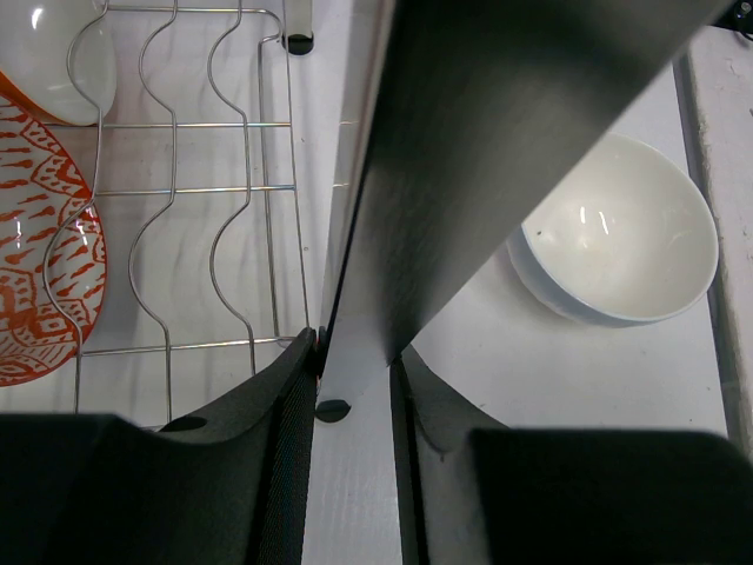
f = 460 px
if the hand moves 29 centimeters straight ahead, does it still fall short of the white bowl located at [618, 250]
No.
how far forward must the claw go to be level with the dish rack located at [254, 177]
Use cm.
16.1 centimeters.
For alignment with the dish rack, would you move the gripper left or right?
Left.
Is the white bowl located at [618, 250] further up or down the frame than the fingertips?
Up.
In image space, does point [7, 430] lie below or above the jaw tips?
Below.
